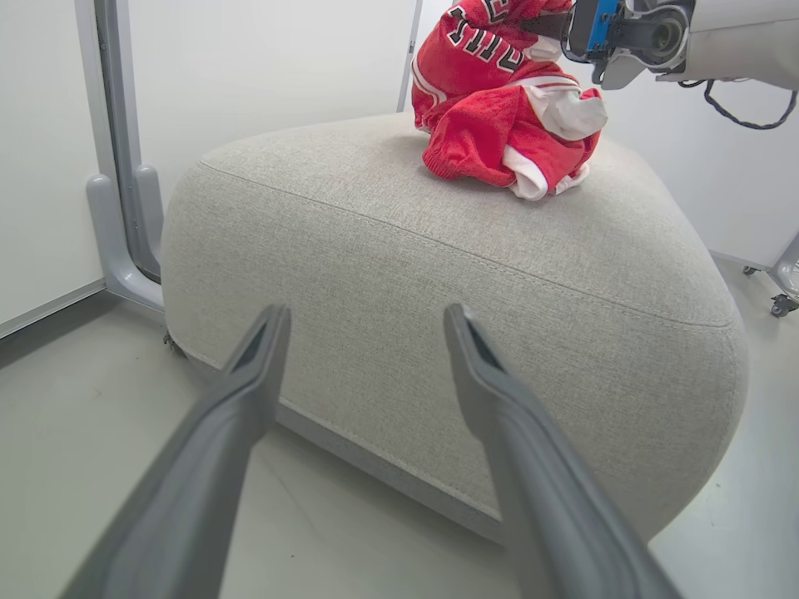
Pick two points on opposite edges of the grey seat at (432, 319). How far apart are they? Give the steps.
True size ≈ 53.6 cm
Opposite edges: (162, 282), (745, 362)
Apparent size = √((745 − 162)² + (362 − 282)²) = 588 px
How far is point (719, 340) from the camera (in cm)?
27.7
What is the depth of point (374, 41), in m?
1.20
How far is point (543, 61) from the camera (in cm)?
37.1
